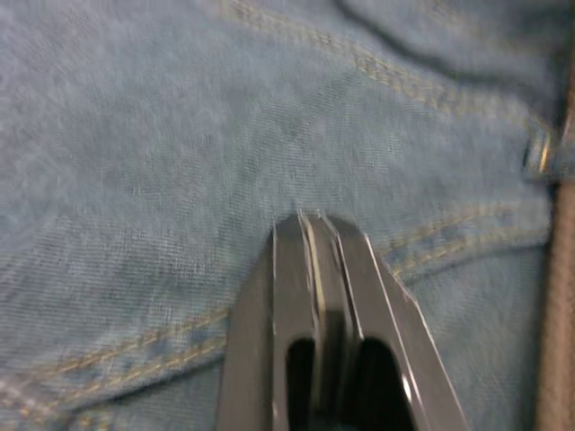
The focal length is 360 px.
> Which of these two is further from the camera: the spot at pixel 17,102, the spot at pixel 178,42?
The spot at pixel 178,42
> Determine the distance from the spot at pixel 460,162 to the spot at pixel 157,100.
0.101 meters
> From the spot at pixel 526,112, how far is the spot at pixel 178,42?
0.128 meters
> In this image, is the spot at pixel 466,272 over 0.051 meters away from the camera? (yes/no)
Yes
